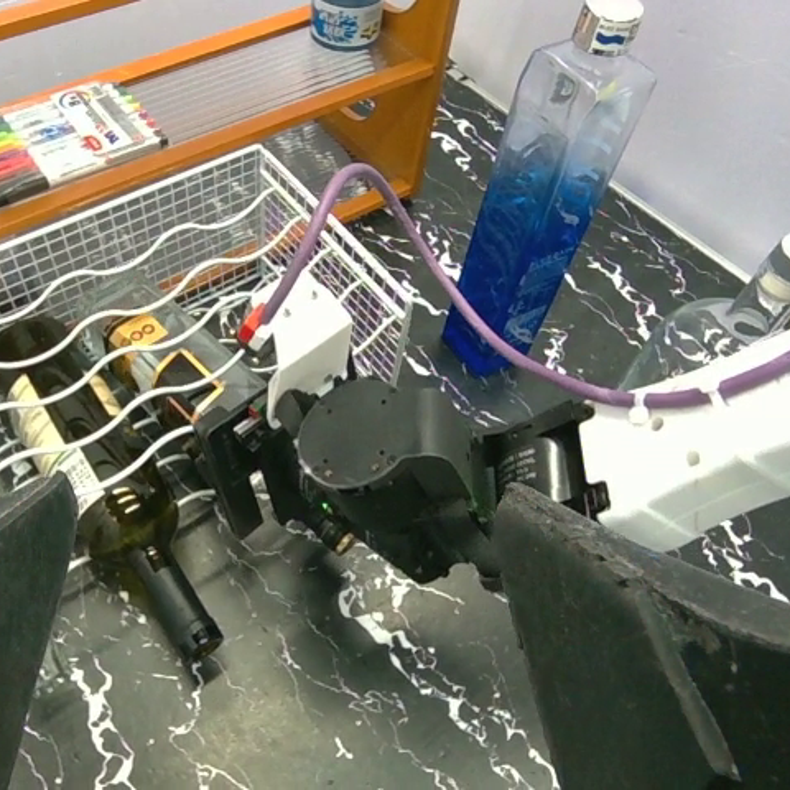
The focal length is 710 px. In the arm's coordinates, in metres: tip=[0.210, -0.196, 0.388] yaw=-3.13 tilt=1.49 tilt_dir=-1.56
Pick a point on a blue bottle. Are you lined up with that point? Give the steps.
Blue bottle: pixel (583, 86)
Where the gripper would land if lowered straight down: (262, 761)
Gap right in the image ~ 0.177 m
Gap up in the image ~ 0.316 m
Image right, in the arm's axes = (cos(yaw), sin(yaw)) = (cos(-3.13), sin(-3.13)) = (-1.000, -0.012)
Image up, in the arm's axes = (-sin(yaw), cos(yaw)) = (0.012, -1.000)
Move = gap right * image right + gap up * image up = 0.177 * (-1.000, -0.012) + 0.316 * (0.012, -1.000) = (-0.173, -0.318) m
New position = tip + move = (0.210, -0.196) + (-0.173, -0.318) = (0.037, -0.514) m
Length of the move = sqrt((-0.173)**2 + (-0.318)**2) = 0.362 m
Lined up (within 0.02 m)? 0.362 >= 0.02, so no
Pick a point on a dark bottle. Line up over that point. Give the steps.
Dark bottle: pixel (127, 522)
Where the gripper would land if lowered straight down: (262, 761)
Gap right in the image ~ -0.094 m
Gap up in the image ~ 0.138 m
Image right, in the arm's axes = (cos(yaw), sin(yaw)) = (cos(-3.13), sin(-3.13)) = (-1.000, -0.012)
Image up, in the arm's axes = (-sin(yaw), cos(yaw)) = (0.012, -1.000)
Move = gap right * image right + gap up * image up = -0.094 * (-1.000, -0.012) + 0.138 * (0.012, -1.000) = (0.096, -0.137) m
New position = tip + move = (0.210, -0.196) + (0.096, -0.137) = (0.306, -0.333) m
Length of the move = sqrt(0.096**2 + (-0.137)**2) = 0.167 m
Already lined up (within 0.02 m)? 0.167 >= 0.02, so no
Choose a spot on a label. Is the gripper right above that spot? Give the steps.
Label: pixel (35, 427)
Where the gripper would land if lowered straight down: (262, 761)
Gap right in the image ~ -0.169 m
Gap up in the image ~ 0.206 m
Image right, in the arm's axes = (cos(yaw), sin(yaw)) = (cos(-3.13), sin(-3.13)) = (-1.000, -0.012)
Image up, in the arm's axes = (-sin(yaw), cos(yaw)) = (0.012, -1.000)
Move = gap right * image right + gap up * image up = -0.169 * (-1.000, -0.012) + 0.206 * (0.012, -1.000) = (0.171, -0.204) m
New position = tip + move = (0.210, -0.196) + (0.171, -0.204) = (0.381, -0.400) m
Length of the move = sqrt(0.171**2 + (-0.204)**2) = 0.266 m
Lined up (within 0.02 m)? 0.266 >= 0.02, so no
